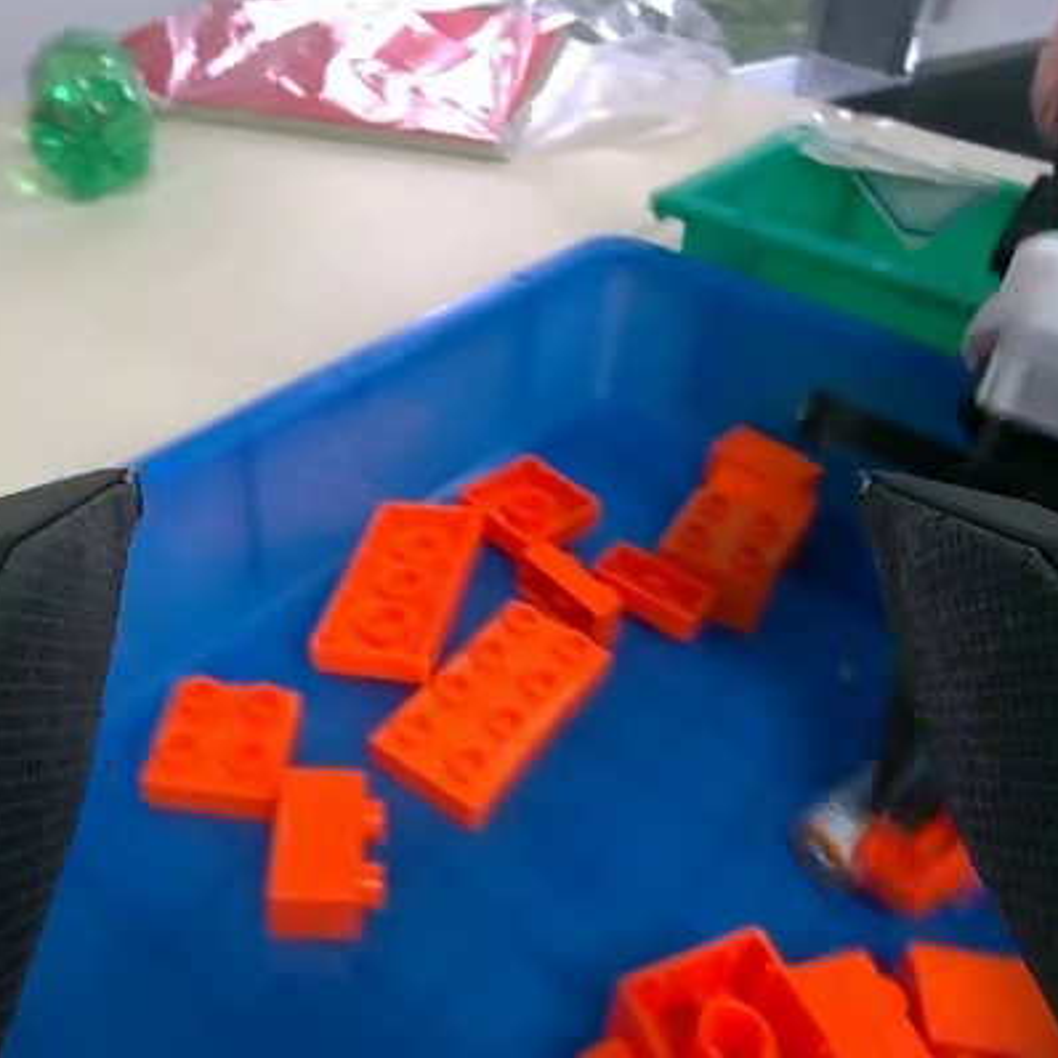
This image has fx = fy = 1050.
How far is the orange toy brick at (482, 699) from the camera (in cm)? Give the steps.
Real span ≈ 2.8 cm
Opposite edges: (444, 668), (541, 748)
Apparent span = √((541 − 444)² + (748 − 668)²) = 126 px
Depth = focal length × real span ÷ apparent span = 1050 × 2.8 ÷ 126 = 23.3 cm
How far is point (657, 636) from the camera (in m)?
0.272
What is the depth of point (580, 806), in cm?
22.9
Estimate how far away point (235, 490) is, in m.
0.255
